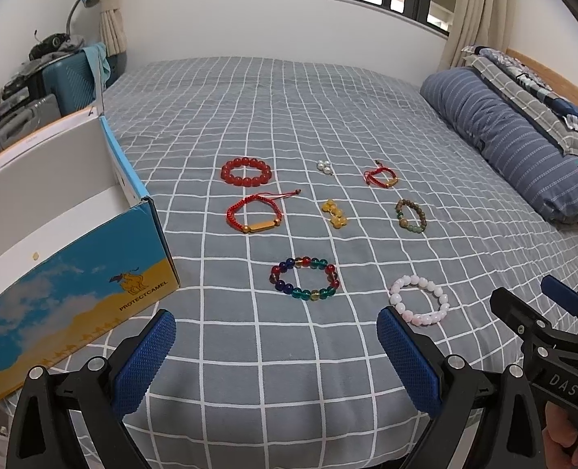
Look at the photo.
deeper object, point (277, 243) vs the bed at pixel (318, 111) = bed at pixel (318, 111)
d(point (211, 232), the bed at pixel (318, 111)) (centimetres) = 54.4
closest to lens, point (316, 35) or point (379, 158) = point (379, 158)
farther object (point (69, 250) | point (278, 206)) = point (278, 206)
